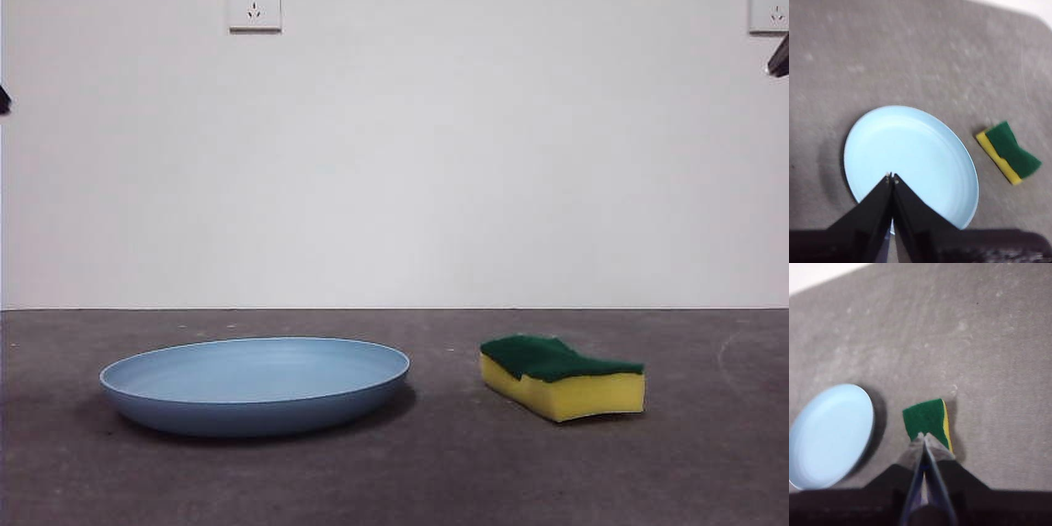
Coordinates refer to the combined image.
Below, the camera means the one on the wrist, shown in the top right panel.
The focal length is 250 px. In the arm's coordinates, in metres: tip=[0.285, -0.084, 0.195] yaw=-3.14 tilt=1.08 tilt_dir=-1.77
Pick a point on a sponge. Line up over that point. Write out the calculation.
Sponge: at (1008, 152)
Going straight down, the gripper lands at: (832, 260)
Offset right in the image: about 0.273 m
Offset up in the image: about 0.185 m
Image right, in the arm's axes = (cos(yaw), sin(yaw)) = (cos(-3.14), sin(-3.14)) = (-1.000, -0.002)
Image up, in the arm's axes = (-sin(yaw), cos(yaw)) = (0.002, -1.000)
Move = offset right * image right + offset up * image up = 0.273 * (-1.000, -0.002) + 0.185 * (0.002, -1.000) = (-0.273, -0.186) m
New position = tip + move = (0.285, -0.084) + (-0.273, -0.186) = (0.012, -0.270) m
Distance to move = sqrt((-0.273)^2 + (-0.186)^2) = 0.330 m
Lined up already (within 0.02 m)? 0.330 >= 0.02, so no
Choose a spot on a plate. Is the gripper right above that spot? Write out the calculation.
Plate: at (911, 160)
Going straight down, the gripper lands at: (832, 260)
Offset right in the image: about 0.096 m
Offset up in the image: about 0.141 m
Image right, in the arm's axes = (cos(yaw), sin(yaw)) = (cos(-3.14), sin(-3.14)) = (-1.000, -0.002)
Image up, in the arm's axes = (-sin(yaw), cos(yaw)) = (0.002, -1.000)
Move = offset right * image right + offset up * image up = 0.096 * (-1.000, -0.002) + 0.141 * (0.002, -1.000) = (-0.096, -0.141) m
New position = tip + move = (0.285, -0.084) + (-0.096, -0.141) = (0.189, -0.225) m
Distance to move = sqrt((-0.096)^2 + (-0.141)^2) = 0.171 m
Lined up (within 0.02 m)? 0.171 >= 0.02, so no
